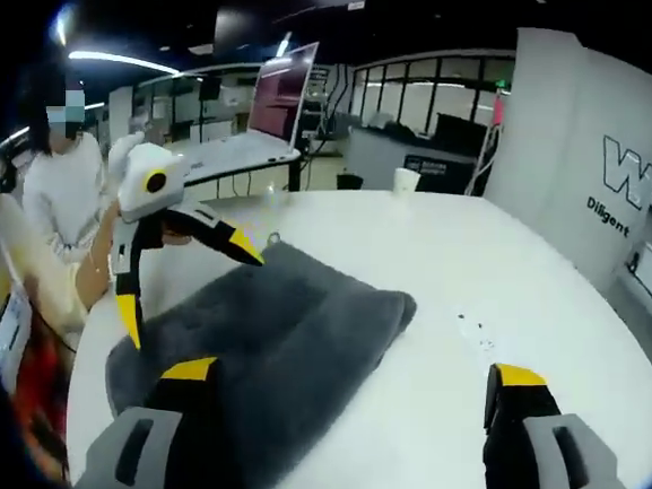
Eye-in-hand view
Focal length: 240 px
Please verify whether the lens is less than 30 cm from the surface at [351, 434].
yes
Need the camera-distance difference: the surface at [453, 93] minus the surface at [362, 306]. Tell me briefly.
Approximately 257.8 cm.
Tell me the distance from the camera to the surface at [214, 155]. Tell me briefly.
47.3 cm from the camera.
